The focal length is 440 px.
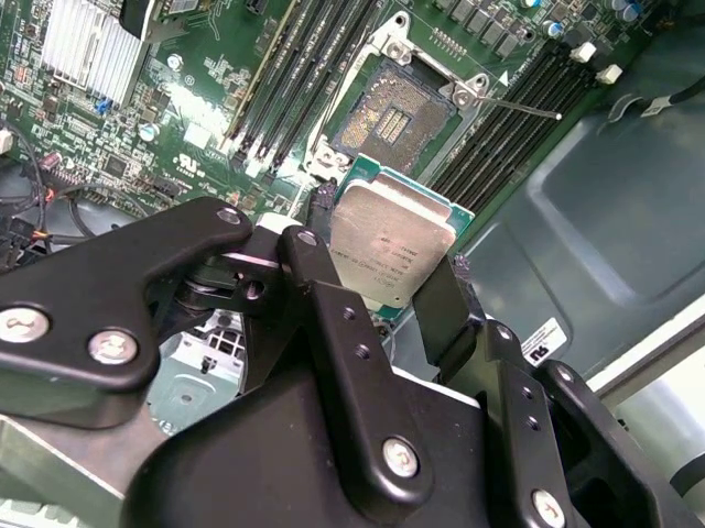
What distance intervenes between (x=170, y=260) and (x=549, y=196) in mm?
230

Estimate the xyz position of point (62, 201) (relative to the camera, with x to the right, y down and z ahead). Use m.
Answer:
(-0.189, -0.039, 0.282)

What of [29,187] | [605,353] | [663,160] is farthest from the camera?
[29,187]

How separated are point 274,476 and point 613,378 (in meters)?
0.148

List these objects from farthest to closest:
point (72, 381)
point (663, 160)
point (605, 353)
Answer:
point (663, 160)
point (605, 353)
point (72, 381)

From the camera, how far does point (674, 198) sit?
7.13 inches

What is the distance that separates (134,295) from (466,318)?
8.9 centimetres

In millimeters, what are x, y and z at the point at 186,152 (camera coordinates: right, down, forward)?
(-100, -66, 266)

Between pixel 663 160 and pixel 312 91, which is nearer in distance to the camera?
pixel 663 160

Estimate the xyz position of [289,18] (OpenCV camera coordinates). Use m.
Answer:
(-0.032, -0.126, 0.225)

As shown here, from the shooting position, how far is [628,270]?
18.4 cm

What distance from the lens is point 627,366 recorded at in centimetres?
15.7

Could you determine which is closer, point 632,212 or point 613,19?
point 632,212

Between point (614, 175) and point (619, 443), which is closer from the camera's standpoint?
point (619, 443)

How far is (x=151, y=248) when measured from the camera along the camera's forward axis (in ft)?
0.274

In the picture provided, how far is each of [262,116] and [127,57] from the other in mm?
76

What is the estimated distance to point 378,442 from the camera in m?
0.062

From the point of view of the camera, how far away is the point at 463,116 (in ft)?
0.828

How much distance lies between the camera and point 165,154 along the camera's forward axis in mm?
266

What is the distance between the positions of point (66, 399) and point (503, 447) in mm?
70

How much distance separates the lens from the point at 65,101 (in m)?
0.248

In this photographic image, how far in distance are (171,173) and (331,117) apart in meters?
0.107

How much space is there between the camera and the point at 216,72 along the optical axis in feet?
0.790
